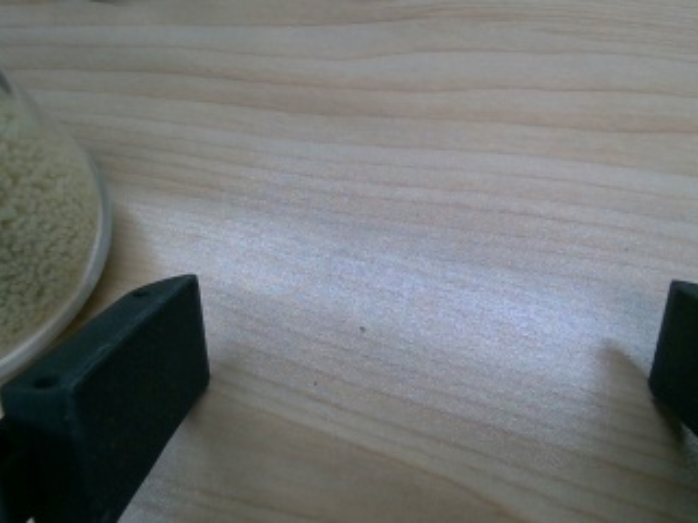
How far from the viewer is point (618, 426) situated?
7.2 cm

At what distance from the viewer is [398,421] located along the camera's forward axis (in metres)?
0.075

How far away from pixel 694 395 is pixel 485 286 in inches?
1.39

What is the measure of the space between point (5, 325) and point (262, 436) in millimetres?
40

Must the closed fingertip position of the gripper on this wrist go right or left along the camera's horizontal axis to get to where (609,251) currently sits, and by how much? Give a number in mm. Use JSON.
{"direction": "right", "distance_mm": 32}

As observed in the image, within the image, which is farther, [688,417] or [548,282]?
[548,282]

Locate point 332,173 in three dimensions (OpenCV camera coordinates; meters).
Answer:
(-0.003, -0.018, 0.098)

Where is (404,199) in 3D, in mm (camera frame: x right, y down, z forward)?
(11, -12, 94)

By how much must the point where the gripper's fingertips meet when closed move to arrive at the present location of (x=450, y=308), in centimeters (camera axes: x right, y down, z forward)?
(0.1, 0.2, -2.9)

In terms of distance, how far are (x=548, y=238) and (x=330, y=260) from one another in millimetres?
42

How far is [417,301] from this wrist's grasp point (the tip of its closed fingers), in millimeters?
28

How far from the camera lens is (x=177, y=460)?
7.4 centimetres

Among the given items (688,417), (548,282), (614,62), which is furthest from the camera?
(614,62)

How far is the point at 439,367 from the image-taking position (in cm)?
7.8

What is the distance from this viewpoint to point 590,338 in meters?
0.079

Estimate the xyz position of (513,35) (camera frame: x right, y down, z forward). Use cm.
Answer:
(4.1, -5.6, 11.5)

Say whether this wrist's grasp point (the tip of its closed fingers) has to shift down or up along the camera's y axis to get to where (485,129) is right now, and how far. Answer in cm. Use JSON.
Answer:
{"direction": "up", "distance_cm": 3.5}

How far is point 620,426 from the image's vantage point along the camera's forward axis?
72 mm

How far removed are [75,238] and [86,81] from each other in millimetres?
57

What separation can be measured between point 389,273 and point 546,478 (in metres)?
0.042

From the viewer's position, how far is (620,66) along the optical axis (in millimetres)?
108

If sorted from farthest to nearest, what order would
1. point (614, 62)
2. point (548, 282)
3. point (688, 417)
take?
point (614, 62) > point (548, 282) > point (688, 417)

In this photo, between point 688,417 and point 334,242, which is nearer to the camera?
point 688,417

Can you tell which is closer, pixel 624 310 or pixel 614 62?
pixel 624 310

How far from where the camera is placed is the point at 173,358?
0.065 metres

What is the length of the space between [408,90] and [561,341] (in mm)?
65

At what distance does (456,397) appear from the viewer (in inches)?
2.98
